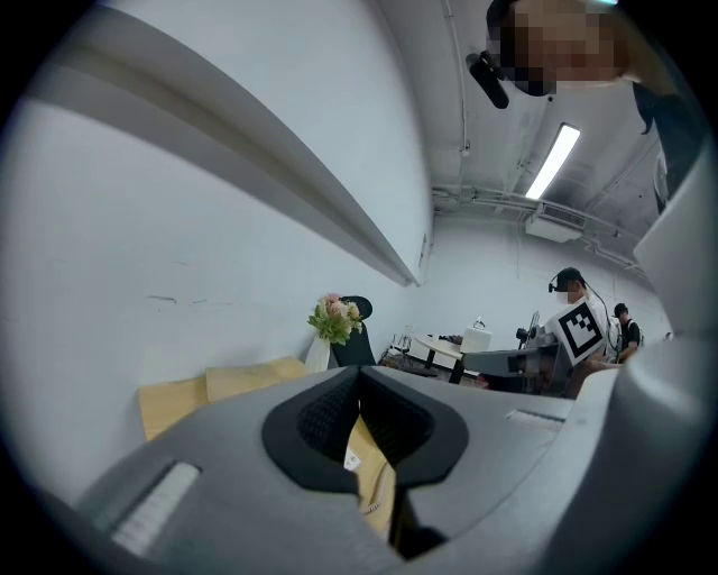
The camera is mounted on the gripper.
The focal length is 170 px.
In this image, the depth of the spot at 399,147 is roughly 101.6 centimeters.
The spot at 469,327 sits 157.6 centimeters from the camera.
Of the spot at 239,181 and the spot at 393,344, nearest the camera position is the spot at 239,181.
